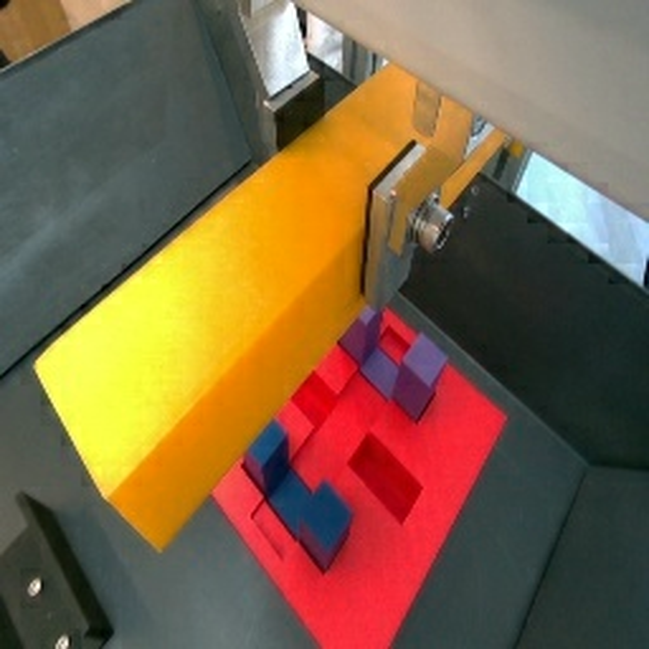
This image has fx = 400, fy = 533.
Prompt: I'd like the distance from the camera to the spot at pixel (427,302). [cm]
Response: 49.0 centimetres

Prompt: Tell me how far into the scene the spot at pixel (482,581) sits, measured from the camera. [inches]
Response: 14.8 inches

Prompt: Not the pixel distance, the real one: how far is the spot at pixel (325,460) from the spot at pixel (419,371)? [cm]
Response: 11.0 centimetres

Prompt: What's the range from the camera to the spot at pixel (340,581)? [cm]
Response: 32.4 centimetres

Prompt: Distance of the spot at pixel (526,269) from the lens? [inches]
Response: 15.2 inches

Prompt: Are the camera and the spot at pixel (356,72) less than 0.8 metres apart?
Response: Yes

